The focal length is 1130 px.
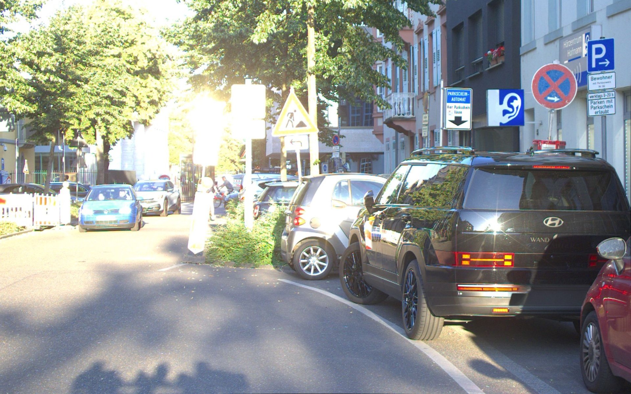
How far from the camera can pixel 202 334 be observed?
34.7 feet

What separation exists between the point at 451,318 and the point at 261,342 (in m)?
1.73

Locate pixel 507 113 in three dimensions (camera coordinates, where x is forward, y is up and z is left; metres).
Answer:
(24.64, 1.73, -4.25)

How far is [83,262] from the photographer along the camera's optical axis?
20.2 m

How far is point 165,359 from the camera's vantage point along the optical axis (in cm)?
926

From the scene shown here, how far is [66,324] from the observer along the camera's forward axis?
11258 mm

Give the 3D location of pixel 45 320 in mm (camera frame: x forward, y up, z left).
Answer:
(11624, -1308, 2764)

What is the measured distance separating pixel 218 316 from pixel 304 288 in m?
3.23

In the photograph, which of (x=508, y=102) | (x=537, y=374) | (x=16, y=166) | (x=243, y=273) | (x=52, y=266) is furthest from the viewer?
(x=16, y=166)

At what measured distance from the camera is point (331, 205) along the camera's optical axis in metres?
16.3

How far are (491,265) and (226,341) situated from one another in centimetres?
250

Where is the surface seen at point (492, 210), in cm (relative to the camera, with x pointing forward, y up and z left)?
(926, -14, -147)

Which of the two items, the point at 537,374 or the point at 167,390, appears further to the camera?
the point at 537,374

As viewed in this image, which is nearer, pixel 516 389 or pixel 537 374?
pixel 516 389

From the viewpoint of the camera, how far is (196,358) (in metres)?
9.30

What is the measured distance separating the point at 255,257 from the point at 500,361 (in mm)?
10210

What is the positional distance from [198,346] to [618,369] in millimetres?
3937

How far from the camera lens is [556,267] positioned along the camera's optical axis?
9.29m

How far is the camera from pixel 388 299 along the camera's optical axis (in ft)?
41.7

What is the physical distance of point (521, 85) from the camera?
87.5ft

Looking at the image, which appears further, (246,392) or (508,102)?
(508,102)

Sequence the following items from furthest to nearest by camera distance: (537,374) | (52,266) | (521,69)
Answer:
(521,69)
(52,266)
(537,374)

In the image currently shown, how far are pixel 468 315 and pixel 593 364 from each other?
4.76ft
